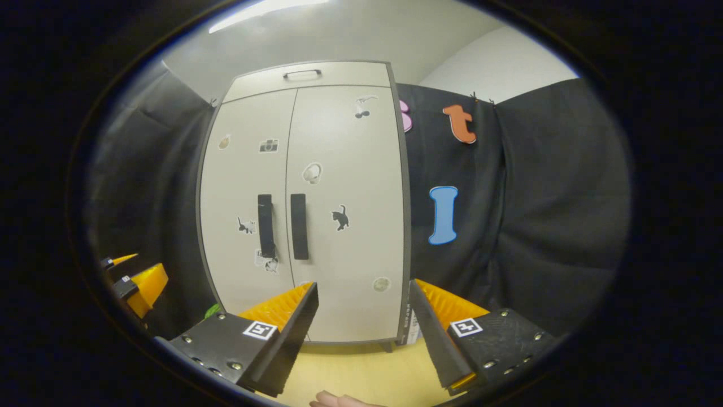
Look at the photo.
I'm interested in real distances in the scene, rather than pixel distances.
### how far apart the spot at pixel (390, 86) and the spot at pixel (329, 225)
A rough figure will do. Reply in plain English.
The real-world distance between the spot at pixel (390, 86) and the spot at pixel (329, 225) is approximately 45 centimetres.

### Is the spot at pixel (409, 144) less than 59 centimetres from the camera? (yes/no)
no

### Work out how far the spot at pixel (329, 225) is from the camera's viewpoint. A rough figure will do. Reply in plain English.
The spot at pixel (329, 225) is at a depth of 38 centimetres.

### How much distance separates the camera from the spot at pixel (501, 255)? A rough figure will do. Reply in plain English.
The distance between the lens and the spot at pixel (501, 255) is 78 centimetres.

### Which one is more in the foreground, the spot at pixel (505, 249) or the spot at pixel (360, 172)? Reply in plain English.
Looking at the spot at pixel (505, 249) and the spot at pixel (360, 172), the camera sits closer to the spot at pixel (360, 172).

### Report the depth value at the spot at pixel (264, 230). A rough figure will do. Reply in plain English.
The camera is separated from the spot at pixel (264, 230) by 34 centimetres.

### What's the depth of the spot at pixel (390, 86) in this frame? A rough figure will do. Reply in plain English.
In camera coordinates, the spot at pixel (390, 86) has a depth of 40 centimetres.

